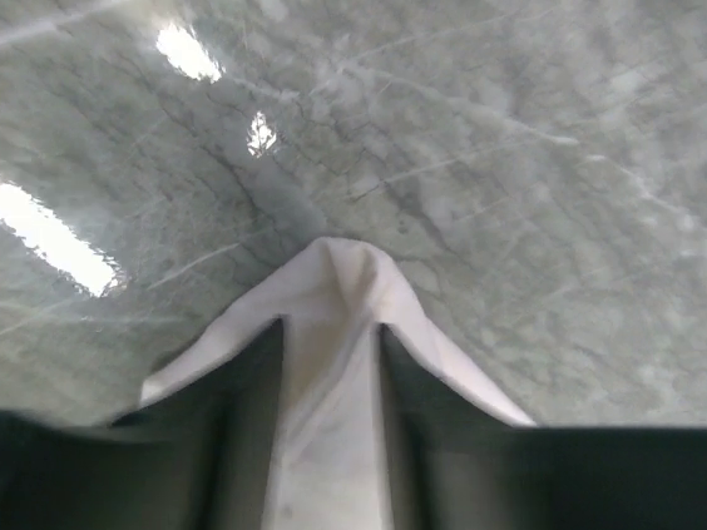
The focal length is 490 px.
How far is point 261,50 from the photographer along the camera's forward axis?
146 mm

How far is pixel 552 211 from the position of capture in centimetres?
19.0

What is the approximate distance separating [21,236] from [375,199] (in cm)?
10.9

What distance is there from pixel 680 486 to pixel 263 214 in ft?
0.465

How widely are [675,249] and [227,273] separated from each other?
0.189 m

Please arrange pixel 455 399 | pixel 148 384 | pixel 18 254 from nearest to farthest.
pixel 455 399 < pixel 18 254 < pixel 148 384

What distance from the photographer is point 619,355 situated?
0.727 ft

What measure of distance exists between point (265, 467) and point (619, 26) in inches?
7.38

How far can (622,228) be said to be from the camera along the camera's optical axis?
202 millimetres

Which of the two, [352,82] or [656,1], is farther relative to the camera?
[656,1]

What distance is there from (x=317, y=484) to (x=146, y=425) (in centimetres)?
13.3

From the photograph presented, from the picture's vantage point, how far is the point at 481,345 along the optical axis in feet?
0.651

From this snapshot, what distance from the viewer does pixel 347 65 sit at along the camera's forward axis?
15.5 cm

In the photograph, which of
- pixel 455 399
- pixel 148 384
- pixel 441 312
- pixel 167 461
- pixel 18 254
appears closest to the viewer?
pixel 167 461

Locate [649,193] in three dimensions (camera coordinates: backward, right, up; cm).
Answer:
(-20.1, 12.2, 2.9)

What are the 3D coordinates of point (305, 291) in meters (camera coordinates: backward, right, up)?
(-0.166, -0.016, -0.009)

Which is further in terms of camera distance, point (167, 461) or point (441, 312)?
point (441, 312)

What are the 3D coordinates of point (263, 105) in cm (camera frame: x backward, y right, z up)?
(-15.1, -2.8, 4.9)

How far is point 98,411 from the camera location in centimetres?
16.2

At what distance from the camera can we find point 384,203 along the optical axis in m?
0.170

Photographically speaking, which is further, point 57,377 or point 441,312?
point 441,312

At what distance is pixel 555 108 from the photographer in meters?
0.178

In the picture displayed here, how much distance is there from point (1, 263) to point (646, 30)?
0.231 metres
